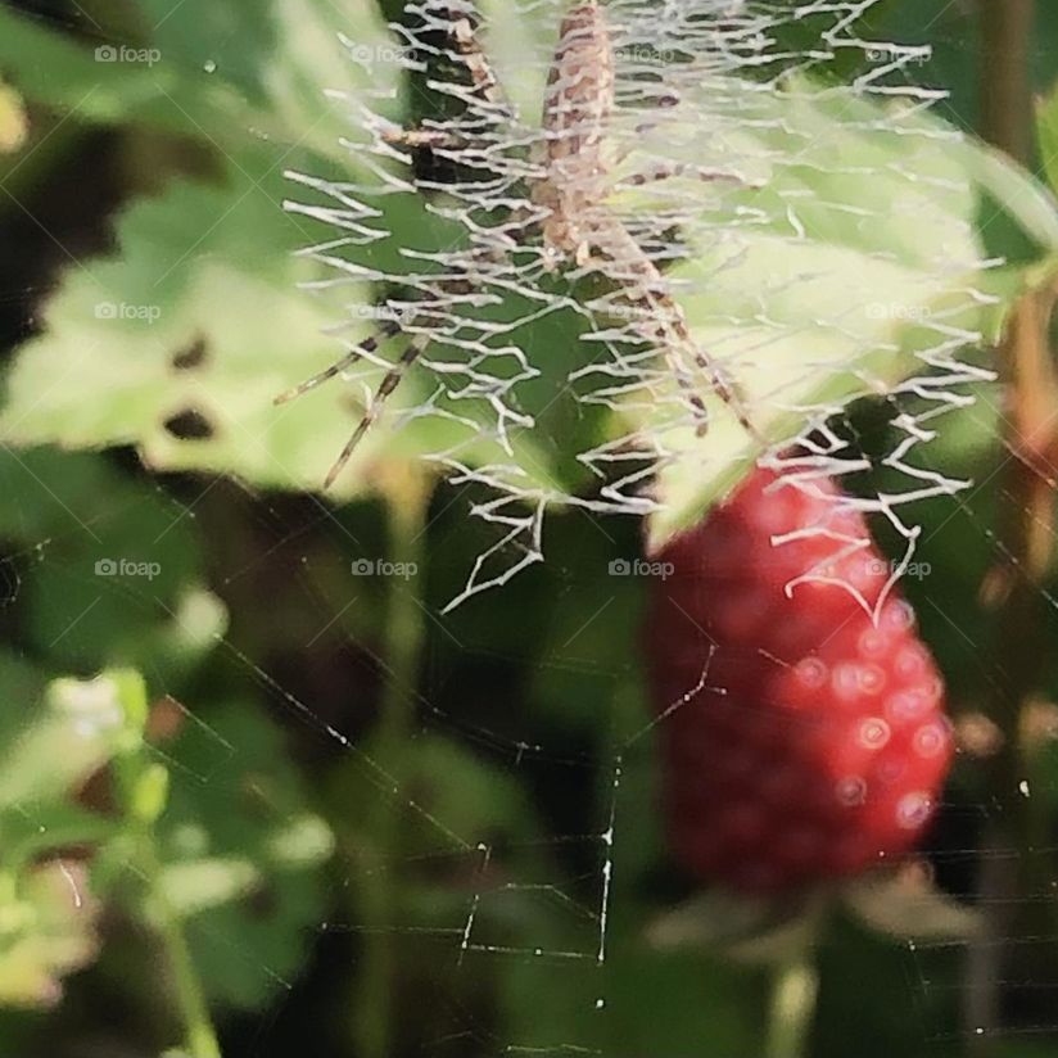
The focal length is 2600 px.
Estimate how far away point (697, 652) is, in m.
0.120
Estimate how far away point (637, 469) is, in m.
0.119
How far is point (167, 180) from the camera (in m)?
0.122
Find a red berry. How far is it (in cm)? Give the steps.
Location: (792, 690)
Edges: (767, 470), (812, 881)
Apparent size = sqrt((812 - 767)^2 + (881 - 470)^2) = 413 px
Actual size: about 1.9 cm
Distance = focal length * actual size / apparent size = 2600 * 1.9 / 413 = 12.0 cm
